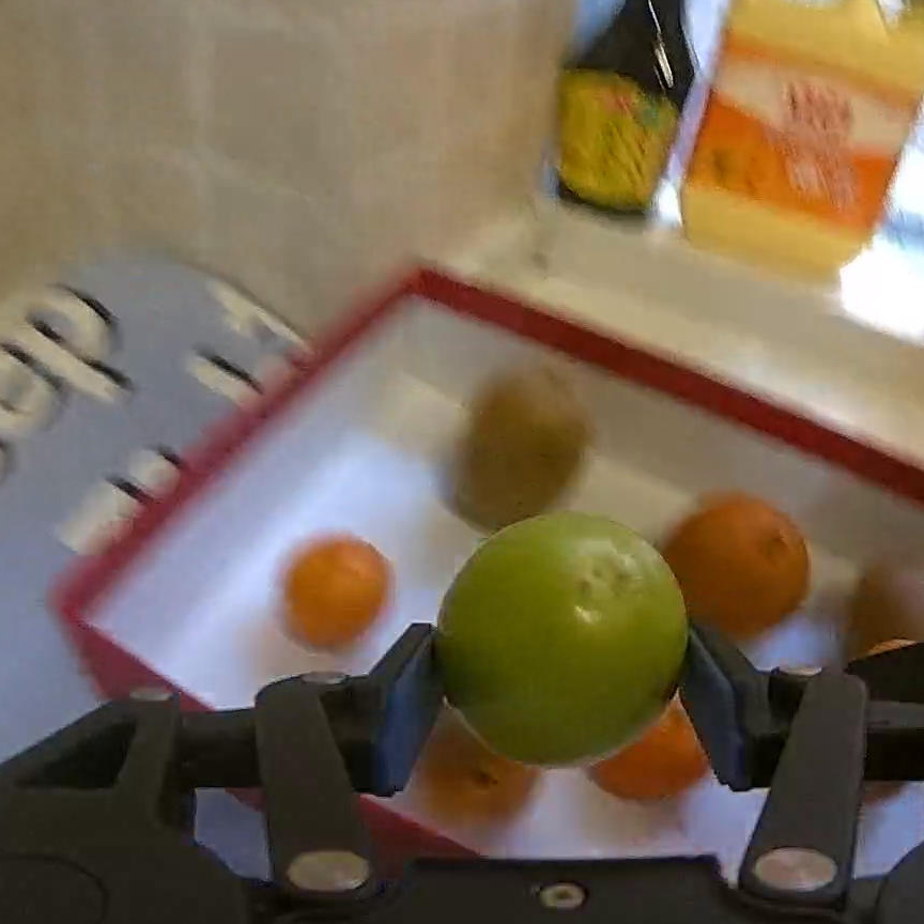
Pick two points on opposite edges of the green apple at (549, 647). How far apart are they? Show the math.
Physical size: about 4.5 cm
Edges: (465, 720), (658, 554)
Apparent size = sqrt((658 - 465)^2 + (720 - 554)^2) = 255 px
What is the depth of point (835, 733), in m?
0.08
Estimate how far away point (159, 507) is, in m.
0.23
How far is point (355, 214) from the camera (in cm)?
32.9
